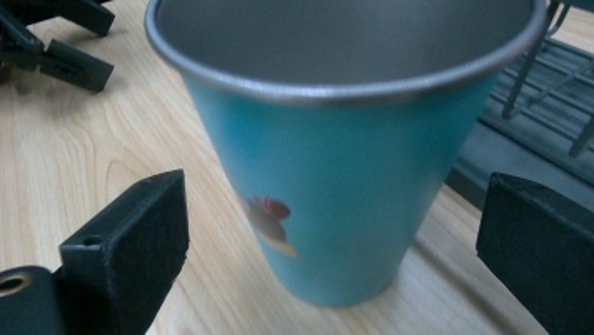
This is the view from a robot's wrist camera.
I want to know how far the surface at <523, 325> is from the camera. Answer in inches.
Its depth is about 5.3 inches.
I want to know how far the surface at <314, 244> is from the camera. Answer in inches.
Its depth is about 4.0 inches.
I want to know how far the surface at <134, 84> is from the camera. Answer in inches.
Its depth is about 10.6 inches.
